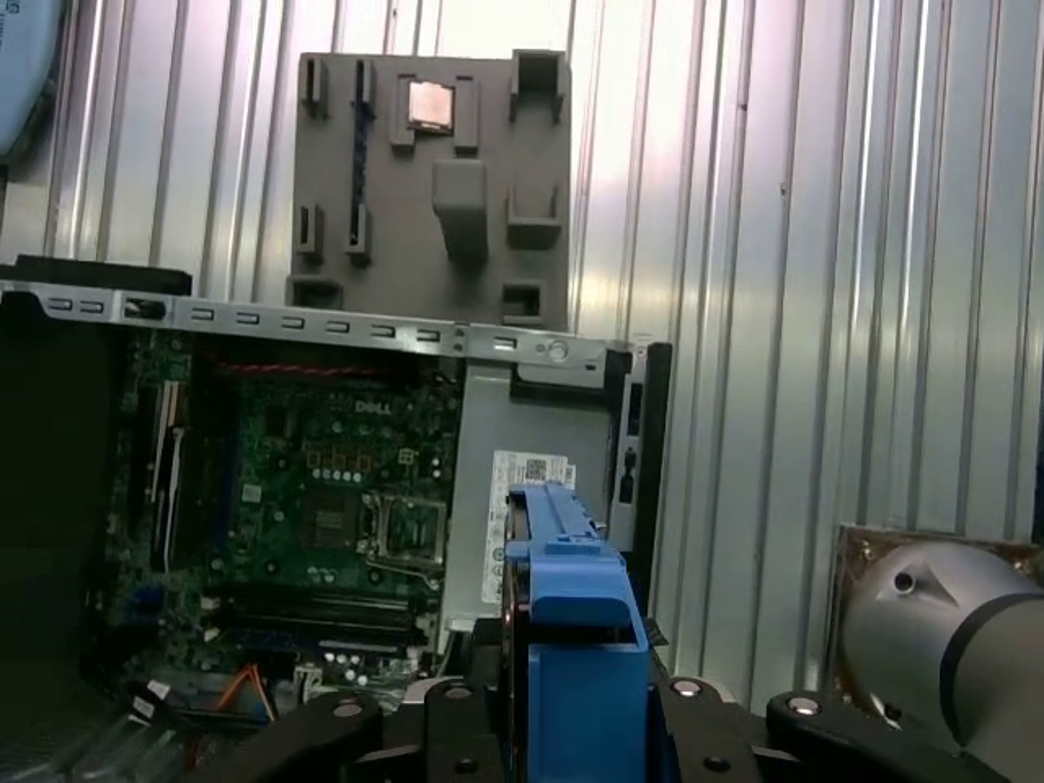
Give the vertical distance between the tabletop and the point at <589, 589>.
374mm
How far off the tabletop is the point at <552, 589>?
373mm
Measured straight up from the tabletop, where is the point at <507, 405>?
161mm
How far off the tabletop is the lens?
493mm
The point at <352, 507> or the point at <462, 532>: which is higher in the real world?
the point at <462, 532>
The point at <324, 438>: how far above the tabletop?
20mm
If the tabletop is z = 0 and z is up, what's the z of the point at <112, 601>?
22mm
